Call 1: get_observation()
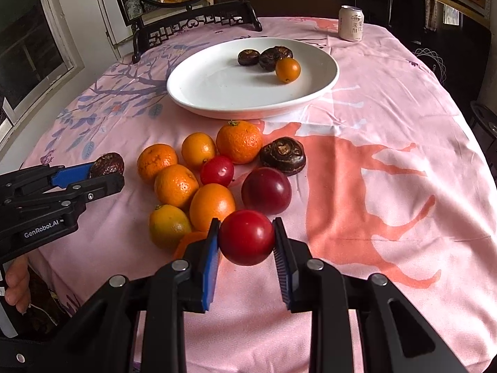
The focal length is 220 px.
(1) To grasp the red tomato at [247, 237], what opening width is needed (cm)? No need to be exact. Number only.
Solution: 3
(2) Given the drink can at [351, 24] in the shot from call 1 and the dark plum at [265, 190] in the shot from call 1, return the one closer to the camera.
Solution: dark plum
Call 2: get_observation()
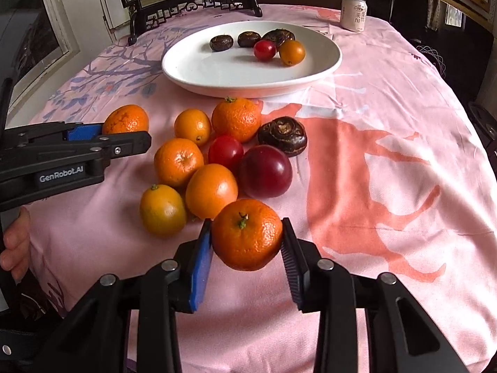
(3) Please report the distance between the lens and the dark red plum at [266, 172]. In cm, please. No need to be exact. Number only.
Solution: 14
